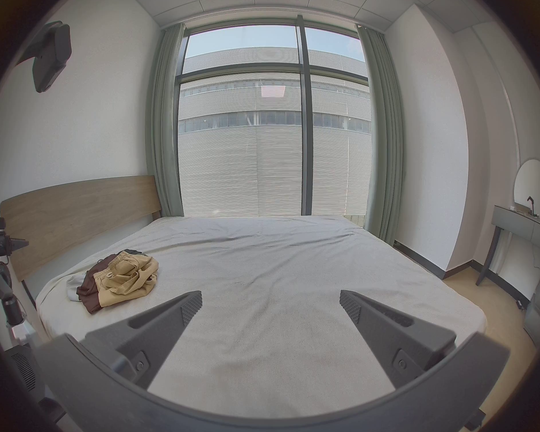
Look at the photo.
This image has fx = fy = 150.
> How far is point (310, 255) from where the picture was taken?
0.72 m
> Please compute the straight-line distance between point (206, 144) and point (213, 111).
0.38 m
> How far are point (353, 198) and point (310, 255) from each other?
1.13 m
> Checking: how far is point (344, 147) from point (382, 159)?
0.42 m
